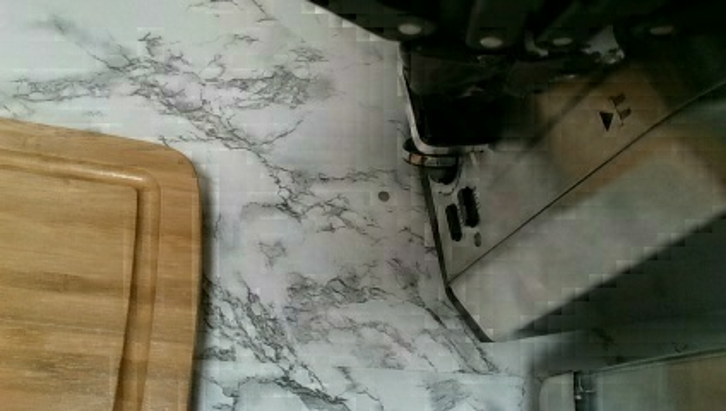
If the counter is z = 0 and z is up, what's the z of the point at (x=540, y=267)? approximately 8.8 cm
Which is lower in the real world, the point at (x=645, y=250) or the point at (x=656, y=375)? the point at (x=656, y=375)
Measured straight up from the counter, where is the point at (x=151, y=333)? approximately 1.9 cm
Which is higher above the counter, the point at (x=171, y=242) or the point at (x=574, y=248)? the point at (x=574, y=248)
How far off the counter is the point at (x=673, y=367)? approximately 9.7 cm
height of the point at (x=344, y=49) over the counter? approximately 0.0 cm
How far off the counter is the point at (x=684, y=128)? approximately 15.6 cm
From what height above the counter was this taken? approximately 24.2 cm
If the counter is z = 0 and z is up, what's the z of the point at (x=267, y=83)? approximately 0.0 cm
